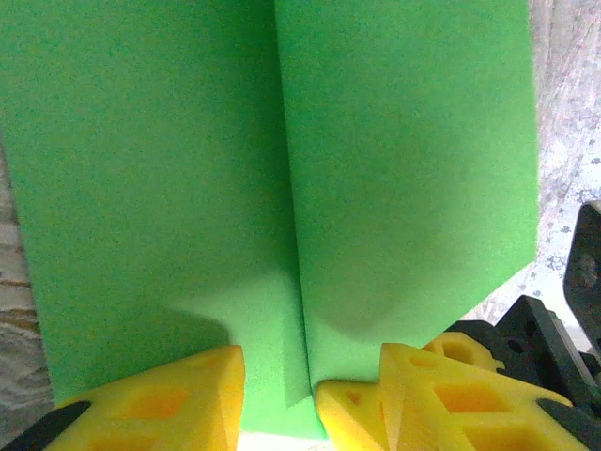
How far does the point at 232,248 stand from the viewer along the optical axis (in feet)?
0.249

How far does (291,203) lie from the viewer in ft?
0.273

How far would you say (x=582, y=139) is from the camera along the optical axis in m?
0.461

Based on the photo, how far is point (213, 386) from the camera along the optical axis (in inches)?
2.72

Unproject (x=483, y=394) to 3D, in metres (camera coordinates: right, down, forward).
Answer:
(0.033, 0.032, 0.069)

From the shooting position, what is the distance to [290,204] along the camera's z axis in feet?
0.273

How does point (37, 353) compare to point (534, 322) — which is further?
point (534, 322)

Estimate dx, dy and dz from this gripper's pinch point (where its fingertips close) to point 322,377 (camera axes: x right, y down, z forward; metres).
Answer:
(0.004, 0.012, 0.022)

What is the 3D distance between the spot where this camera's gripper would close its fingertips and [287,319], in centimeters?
1.3

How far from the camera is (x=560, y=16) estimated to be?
0.210m

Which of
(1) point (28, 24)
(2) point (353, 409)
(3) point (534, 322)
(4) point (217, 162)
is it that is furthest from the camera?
(3) point (534, 322)

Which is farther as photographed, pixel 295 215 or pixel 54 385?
pixel 295 215

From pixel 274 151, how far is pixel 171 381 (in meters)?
0.050

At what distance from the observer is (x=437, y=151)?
7.3 centimetres

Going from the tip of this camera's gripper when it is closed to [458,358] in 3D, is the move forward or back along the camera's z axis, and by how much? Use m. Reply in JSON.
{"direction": "forward", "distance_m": 0.043}

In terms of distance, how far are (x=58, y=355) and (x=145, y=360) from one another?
15 mm

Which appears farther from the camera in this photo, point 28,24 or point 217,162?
point 217,162

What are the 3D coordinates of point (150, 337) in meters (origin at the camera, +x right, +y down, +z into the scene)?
(-0.030, 0.022, 0.071)

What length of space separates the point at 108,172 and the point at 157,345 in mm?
36

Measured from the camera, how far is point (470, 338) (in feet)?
0.454

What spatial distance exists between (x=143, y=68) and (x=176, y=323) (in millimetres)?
47

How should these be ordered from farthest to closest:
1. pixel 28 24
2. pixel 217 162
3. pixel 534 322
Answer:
pixel 534 322, pixel 217 162, pixel 28 24

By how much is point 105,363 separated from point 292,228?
4.6 centimetres

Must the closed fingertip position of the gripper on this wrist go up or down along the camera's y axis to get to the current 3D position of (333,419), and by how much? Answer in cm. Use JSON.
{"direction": "down", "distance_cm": 2.7}

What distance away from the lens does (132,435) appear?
5.7 centimetres

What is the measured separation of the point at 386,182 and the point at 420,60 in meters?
0.024

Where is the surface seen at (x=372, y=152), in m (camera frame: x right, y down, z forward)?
(0.013, -0.015, 0.073)
